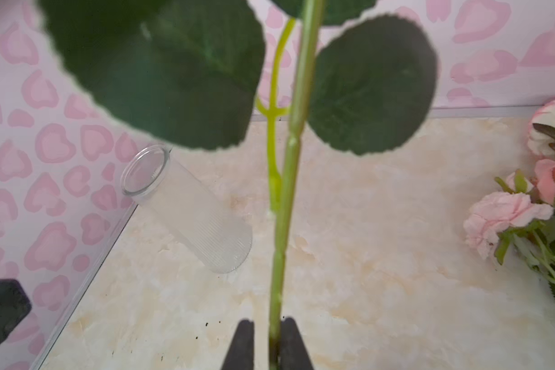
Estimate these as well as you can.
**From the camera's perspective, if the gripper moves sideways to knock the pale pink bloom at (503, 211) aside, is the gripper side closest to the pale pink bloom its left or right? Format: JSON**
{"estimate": "right"}

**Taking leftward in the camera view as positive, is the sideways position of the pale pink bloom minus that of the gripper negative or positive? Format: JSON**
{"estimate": "negative"}

